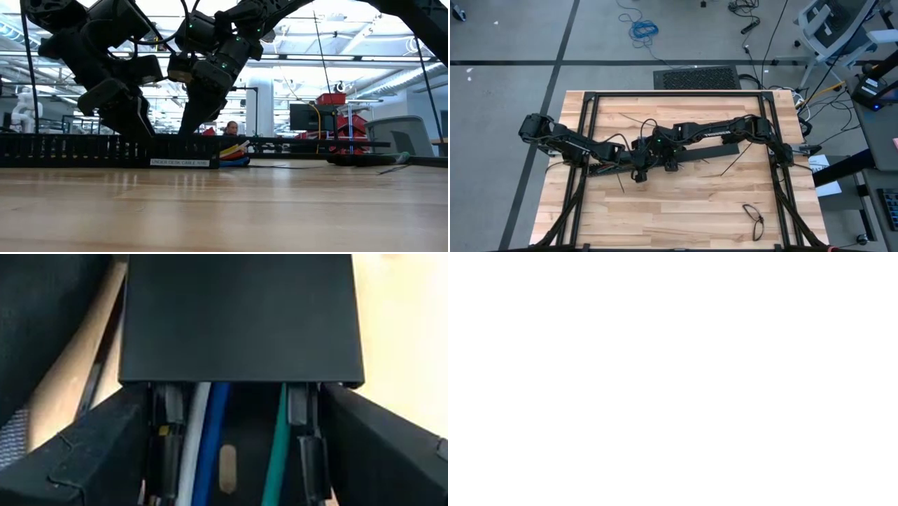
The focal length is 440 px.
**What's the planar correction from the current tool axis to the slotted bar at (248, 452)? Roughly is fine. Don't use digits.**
right zero centimetres / down two centimetres

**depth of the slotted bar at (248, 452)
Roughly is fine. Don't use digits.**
twelve centimetres

